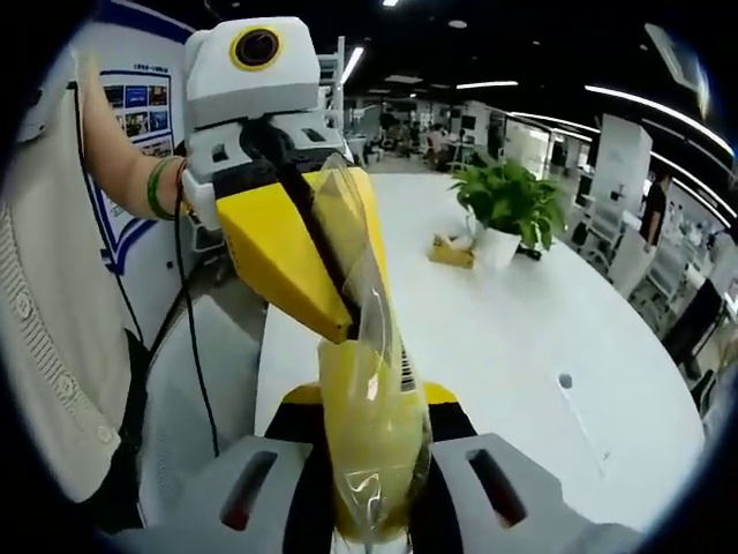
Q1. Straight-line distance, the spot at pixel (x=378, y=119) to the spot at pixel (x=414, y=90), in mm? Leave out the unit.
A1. 1169

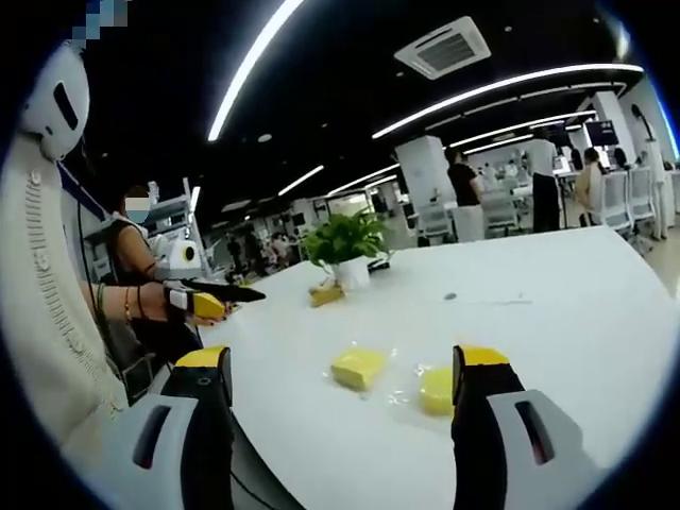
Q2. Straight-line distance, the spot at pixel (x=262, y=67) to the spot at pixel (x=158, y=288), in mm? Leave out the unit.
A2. 2512

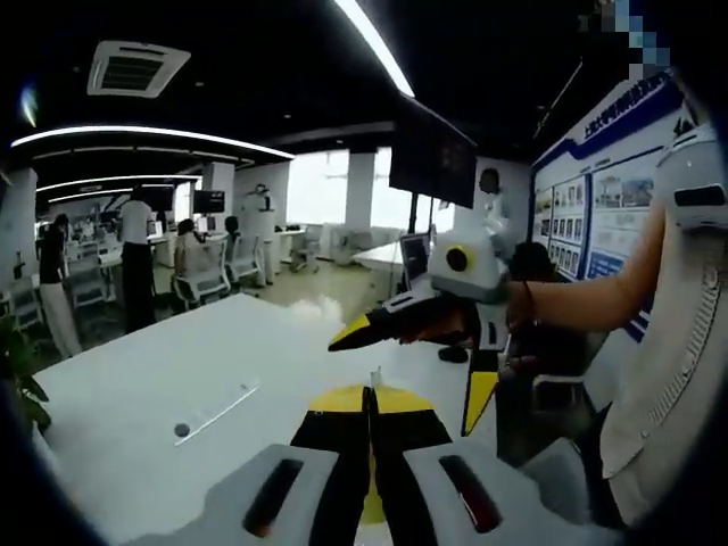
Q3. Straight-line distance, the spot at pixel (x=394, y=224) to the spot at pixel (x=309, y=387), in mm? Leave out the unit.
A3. 4491

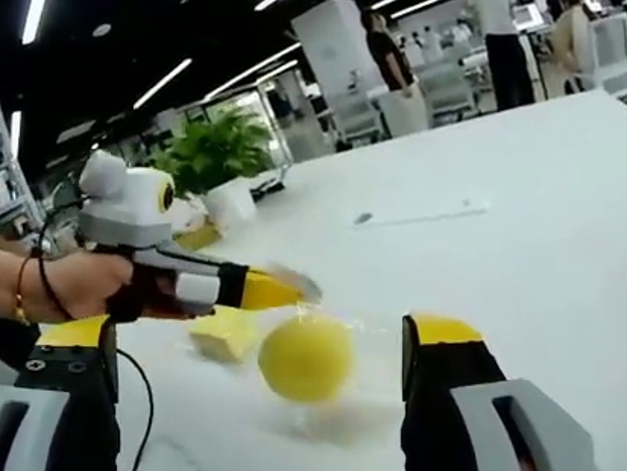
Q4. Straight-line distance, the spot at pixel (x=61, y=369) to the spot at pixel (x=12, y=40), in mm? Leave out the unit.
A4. 3547

